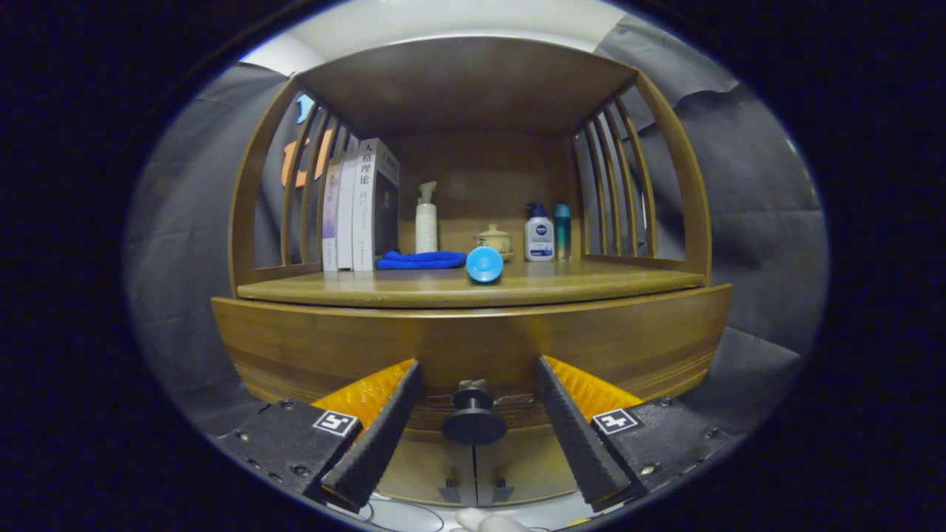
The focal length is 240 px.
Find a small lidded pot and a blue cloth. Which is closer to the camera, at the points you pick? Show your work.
Small lidded pot: at (493, 239), depth: about 43.3 cm
Blue cloth: at (421, 259), depth: about 37.7 cm
Comparison: 37.7 < 43.3
Closer: blue cloth
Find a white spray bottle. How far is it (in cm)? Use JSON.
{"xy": [426, 222], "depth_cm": 45.5}
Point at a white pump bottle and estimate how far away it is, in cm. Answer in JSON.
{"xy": [539, 235], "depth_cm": 47.4}
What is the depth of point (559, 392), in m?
0.100
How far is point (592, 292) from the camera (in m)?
0.161
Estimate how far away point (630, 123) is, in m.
0.250
